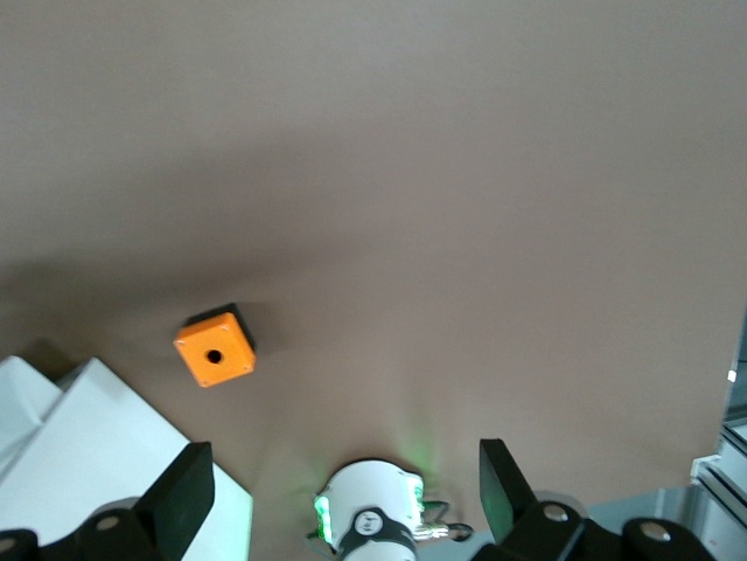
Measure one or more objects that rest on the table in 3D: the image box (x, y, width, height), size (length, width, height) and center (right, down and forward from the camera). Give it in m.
orange cube: [174, 304, 82, 83], [0.084, 0.083, 0.064], [-0.206, 0.079, 0.608] m

